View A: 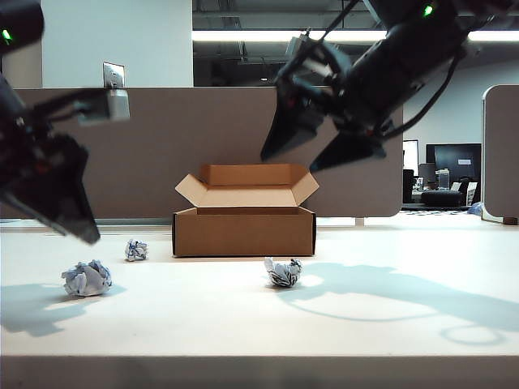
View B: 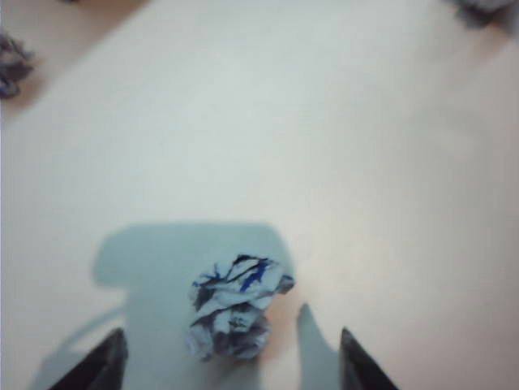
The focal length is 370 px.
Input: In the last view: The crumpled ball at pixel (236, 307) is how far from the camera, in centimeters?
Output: 13.3
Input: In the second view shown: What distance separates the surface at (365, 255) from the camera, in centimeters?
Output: 16.3
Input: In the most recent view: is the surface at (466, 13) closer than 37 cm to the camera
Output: Yes.
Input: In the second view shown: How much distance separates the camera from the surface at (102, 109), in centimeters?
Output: 18.5
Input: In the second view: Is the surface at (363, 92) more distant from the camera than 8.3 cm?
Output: Yes.
